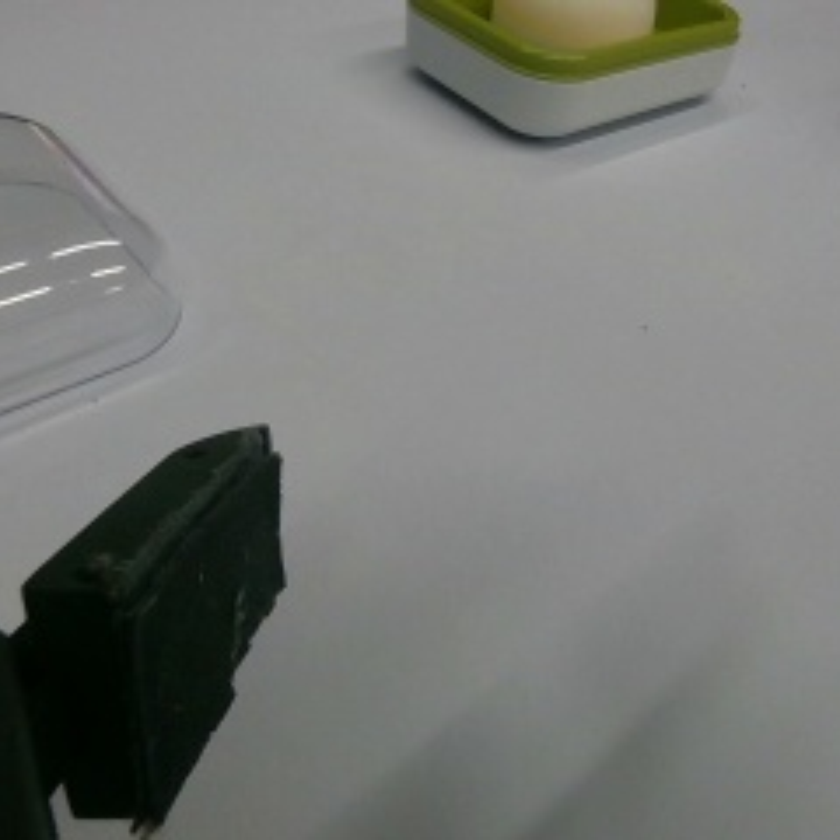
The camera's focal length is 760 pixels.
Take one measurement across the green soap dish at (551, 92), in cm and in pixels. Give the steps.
Real size ≈ 13.3 cm
Edge pixels: (421, 68), (726, 68)
Size in pixels = 726 - 421 = 305 px
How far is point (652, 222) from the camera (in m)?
0.275
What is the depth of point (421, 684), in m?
0.148
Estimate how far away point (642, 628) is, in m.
0.164
